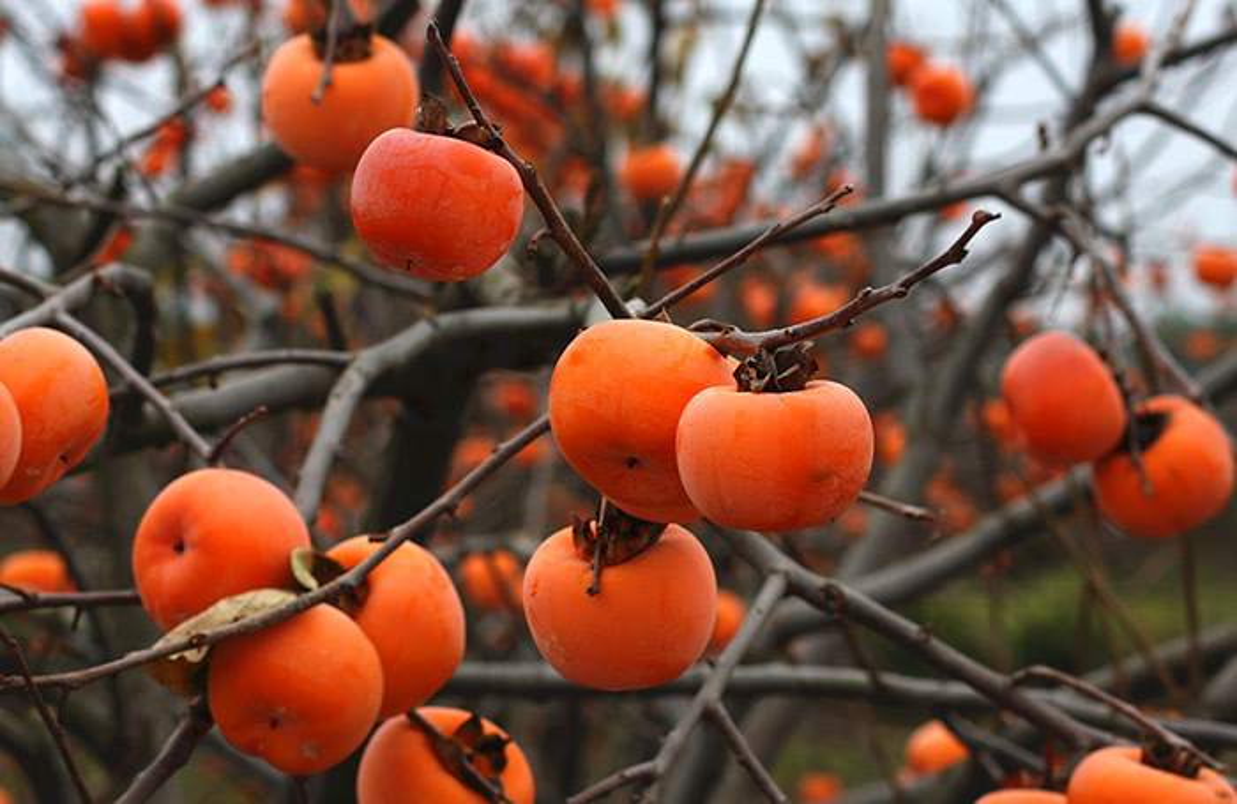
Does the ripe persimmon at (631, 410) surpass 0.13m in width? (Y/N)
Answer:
N
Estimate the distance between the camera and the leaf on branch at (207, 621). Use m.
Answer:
0.586m
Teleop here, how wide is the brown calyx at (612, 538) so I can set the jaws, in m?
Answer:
0.035m
